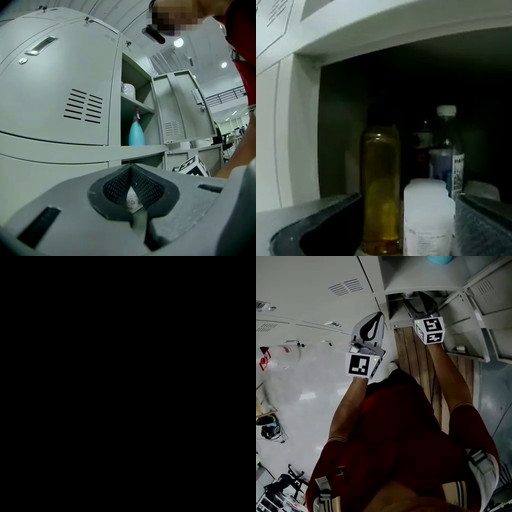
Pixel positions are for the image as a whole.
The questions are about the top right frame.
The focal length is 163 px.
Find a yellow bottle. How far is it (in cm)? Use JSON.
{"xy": [380, 188], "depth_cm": 15.5}
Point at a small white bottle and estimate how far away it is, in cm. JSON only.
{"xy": [429, 231], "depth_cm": 11.0}
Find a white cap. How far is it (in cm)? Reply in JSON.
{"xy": [446, 110], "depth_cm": 24.6}
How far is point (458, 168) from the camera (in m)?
0.231
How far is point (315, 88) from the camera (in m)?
0.136
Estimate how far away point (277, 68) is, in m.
0.137
